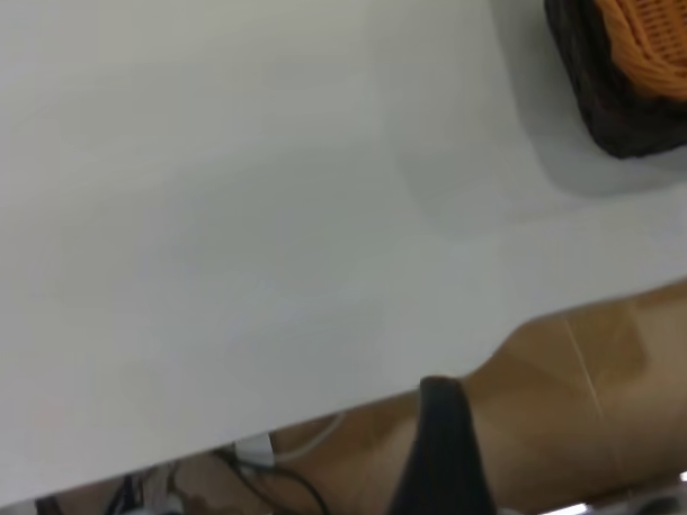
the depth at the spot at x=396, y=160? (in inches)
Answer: 19.9
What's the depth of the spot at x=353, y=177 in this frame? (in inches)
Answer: 19.8
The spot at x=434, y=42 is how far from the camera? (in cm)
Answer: 52.9
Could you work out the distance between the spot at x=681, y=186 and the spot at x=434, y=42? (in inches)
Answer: 8.2
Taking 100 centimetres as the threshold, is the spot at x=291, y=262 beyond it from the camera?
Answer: No
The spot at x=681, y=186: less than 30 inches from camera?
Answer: Yes
